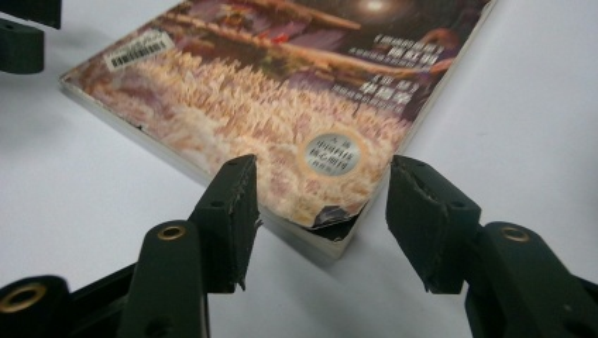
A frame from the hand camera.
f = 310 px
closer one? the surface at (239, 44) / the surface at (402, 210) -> surface at (402, 210)
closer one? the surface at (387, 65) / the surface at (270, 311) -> surface at (270, 311)
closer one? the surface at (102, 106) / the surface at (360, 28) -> surface at (102, 106)
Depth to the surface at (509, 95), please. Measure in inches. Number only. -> 6.2
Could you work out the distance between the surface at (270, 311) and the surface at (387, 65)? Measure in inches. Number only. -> 5.2
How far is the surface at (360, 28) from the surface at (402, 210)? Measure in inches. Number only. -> 5.3
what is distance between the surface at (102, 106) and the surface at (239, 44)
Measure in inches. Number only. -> 3.2
